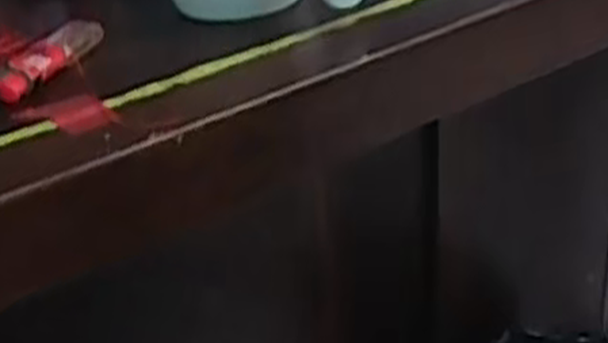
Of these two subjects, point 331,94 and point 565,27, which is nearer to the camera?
point 331,94

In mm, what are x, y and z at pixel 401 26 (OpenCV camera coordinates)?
(52, -78, 534)

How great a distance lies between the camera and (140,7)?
0.62m

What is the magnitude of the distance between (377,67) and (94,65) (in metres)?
0.15

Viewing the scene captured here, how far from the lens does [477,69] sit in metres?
0.50

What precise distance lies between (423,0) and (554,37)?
0.07m

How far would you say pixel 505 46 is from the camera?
510 millimetres

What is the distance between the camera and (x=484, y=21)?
0.49 meters

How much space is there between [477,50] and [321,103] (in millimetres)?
93

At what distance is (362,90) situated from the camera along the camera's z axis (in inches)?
18.12

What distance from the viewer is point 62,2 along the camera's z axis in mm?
592

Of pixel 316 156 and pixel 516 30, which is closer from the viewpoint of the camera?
pixel 316 156

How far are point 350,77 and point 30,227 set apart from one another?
0.536 ft

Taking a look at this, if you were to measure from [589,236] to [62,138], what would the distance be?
0.76m

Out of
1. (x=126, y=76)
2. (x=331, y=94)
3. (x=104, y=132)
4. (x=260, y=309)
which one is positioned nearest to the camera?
(x=104, y=132)

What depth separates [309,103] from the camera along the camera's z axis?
0.45 m

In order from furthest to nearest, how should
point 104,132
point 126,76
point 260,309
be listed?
point 260,309 → point 126,76 → point 104,132

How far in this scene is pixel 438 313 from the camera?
0.85 metres

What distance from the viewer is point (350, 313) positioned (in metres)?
0.77

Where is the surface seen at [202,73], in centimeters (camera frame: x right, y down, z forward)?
(-4.6, -4.5, 44.5)

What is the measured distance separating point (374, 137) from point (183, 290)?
0.24 m

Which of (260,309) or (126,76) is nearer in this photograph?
(126,76)

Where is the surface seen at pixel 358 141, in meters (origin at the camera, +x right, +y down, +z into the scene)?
(0.026, -0.014, 0.474)
